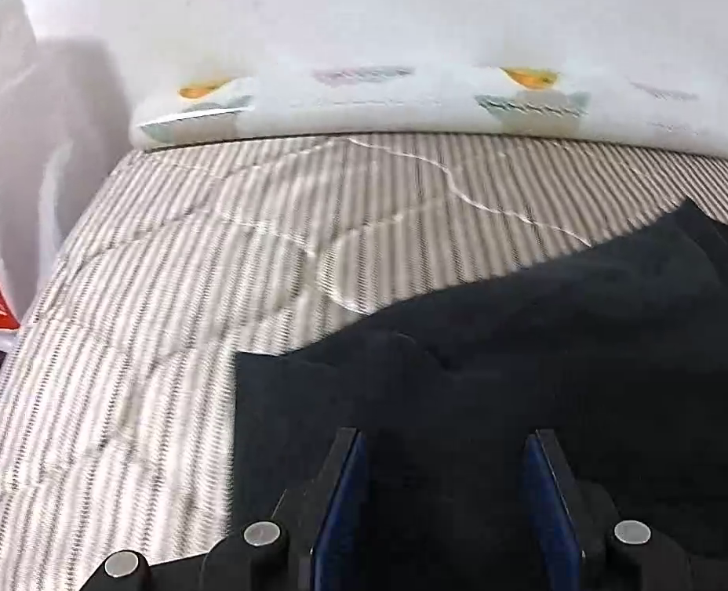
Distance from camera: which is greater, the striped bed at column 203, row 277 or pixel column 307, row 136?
pixel column 307, row 136
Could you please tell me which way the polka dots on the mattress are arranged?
It has stripes, not polka dots.
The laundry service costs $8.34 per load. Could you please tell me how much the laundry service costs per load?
The laundry service costs $8.34 per load.
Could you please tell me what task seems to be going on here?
Handling or folding dark fabric
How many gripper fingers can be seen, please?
There are two gripper fingers in view.
